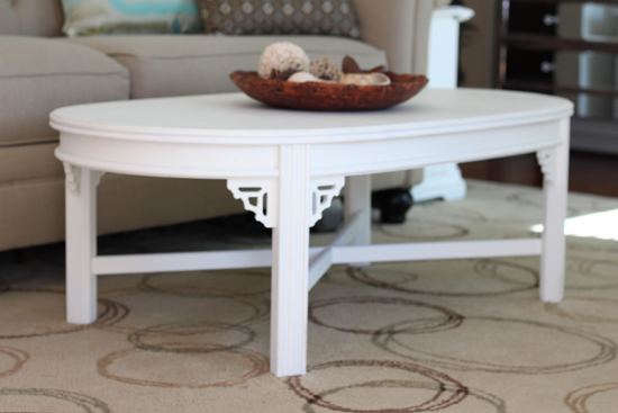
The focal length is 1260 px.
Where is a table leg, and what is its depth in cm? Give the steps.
Pixel: (291, 262)
Edges: (287, 375), (293, 145)
Size in pixels = √((293 - 287)² + (375 - 145)²) = 230 px
Actual size ≈ 41.1 cm
Depth = focal length × actual size / size in pixels = 1260 × 41.1 / 230 = 225.2 cm
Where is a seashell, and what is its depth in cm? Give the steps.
Pixel: (365, 79)
Edges: (342, 79), (390, 79)
Size in pixels = 390 - 342 = 48 px
Actual size ≈ 9.7 cm
Depth = focal length × actual size / size in pixels = 1260 × 9.7 / 48 = 254.6 cm
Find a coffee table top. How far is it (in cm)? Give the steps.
Pixel: (302, 125)
Edges: (55, 125), (567, 107)
Size in pixels = √((567 - 55)² + (125 - 107)²) = 512 px
Actual size ≈ 96.9 cm
Depth = focal length × actual size / size in pixels = 1260 × 96.9 / 512 = 238.5 cm
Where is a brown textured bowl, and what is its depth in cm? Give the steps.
Pixel: (328, 93)
Edges: (232, 80), (418, 91)
Size in pixels = √((418 - 232)² + (91 - 80)²) = 186 px
Actual size ≈ 36.3 cm
Depth = focal length × actual size / size in pixels = 1260 × 36.3 / 186 = 245.9 cm
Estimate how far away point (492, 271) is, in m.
3.063
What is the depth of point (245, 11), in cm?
361.4
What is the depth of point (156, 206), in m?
2.940
